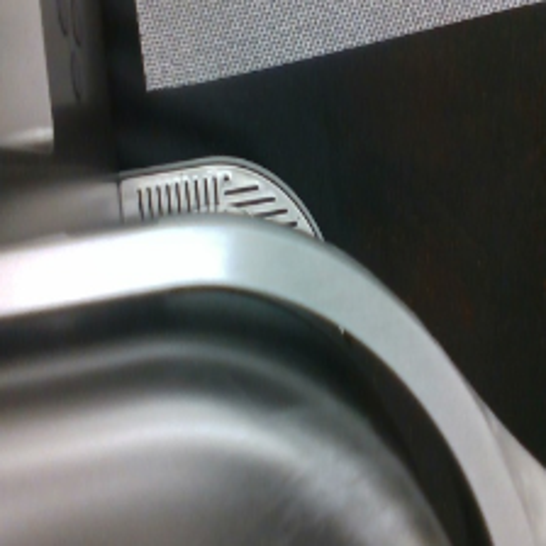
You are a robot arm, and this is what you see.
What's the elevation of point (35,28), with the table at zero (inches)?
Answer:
5.2 in
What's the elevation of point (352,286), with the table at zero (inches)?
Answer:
11.6 in
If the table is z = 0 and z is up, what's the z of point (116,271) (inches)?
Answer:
11.4 in
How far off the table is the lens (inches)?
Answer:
15.2 in
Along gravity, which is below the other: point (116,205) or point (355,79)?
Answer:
point (355,79)
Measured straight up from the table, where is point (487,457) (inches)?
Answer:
11.6 in
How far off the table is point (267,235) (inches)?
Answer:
11.6 in
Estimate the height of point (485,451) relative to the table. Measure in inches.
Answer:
11.6 in
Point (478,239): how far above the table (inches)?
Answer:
0.0 in
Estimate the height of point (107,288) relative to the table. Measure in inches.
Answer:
11.4 in
